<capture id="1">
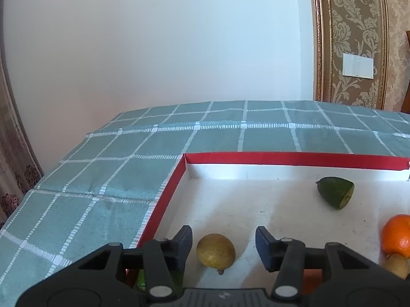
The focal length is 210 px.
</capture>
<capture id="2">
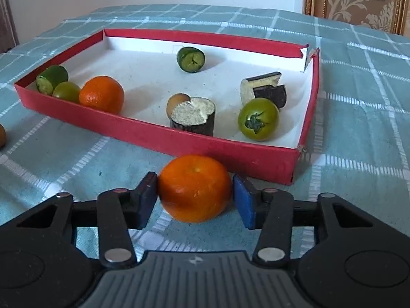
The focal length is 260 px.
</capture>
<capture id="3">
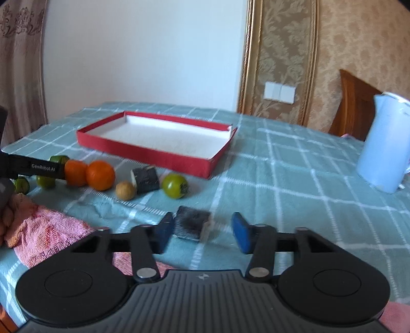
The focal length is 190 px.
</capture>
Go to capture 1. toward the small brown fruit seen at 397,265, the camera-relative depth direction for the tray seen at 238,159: closer
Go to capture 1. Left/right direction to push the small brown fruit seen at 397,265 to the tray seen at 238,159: left.
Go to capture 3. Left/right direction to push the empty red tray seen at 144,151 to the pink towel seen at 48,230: left.
